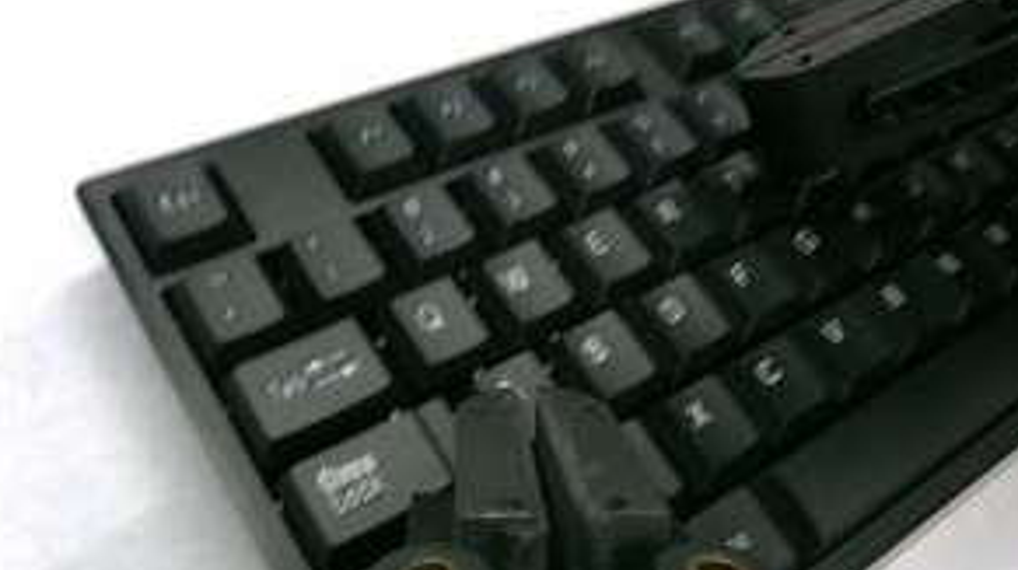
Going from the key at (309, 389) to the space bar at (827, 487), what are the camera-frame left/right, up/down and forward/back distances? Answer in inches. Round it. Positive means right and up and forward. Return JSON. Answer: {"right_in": 3, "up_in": -1, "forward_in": 0}
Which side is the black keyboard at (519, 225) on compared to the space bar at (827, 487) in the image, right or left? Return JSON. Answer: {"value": "left"}
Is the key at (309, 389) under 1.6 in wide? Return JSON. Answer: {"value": true}
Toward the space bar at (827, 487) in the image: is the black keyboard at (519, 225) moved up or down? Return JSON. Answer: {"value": "down"}
